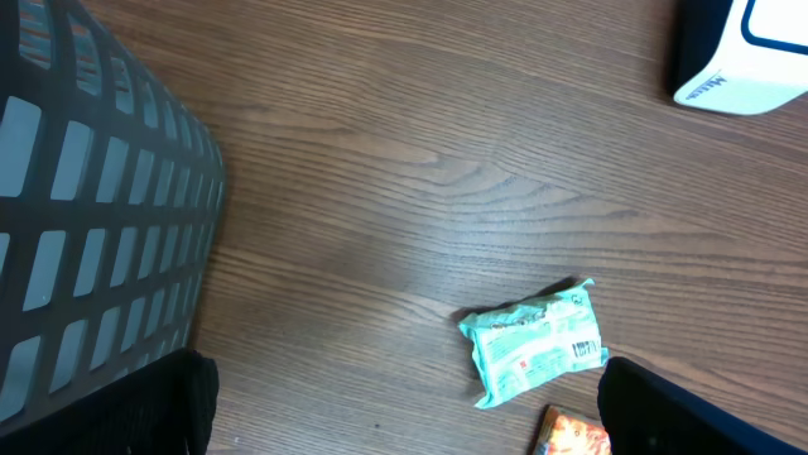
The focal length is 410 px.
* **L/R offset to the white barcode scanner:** 25.4 cm right
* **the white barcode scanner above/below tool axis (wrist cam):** 4.6 cm up
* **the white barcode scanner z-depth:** 30.6 cm
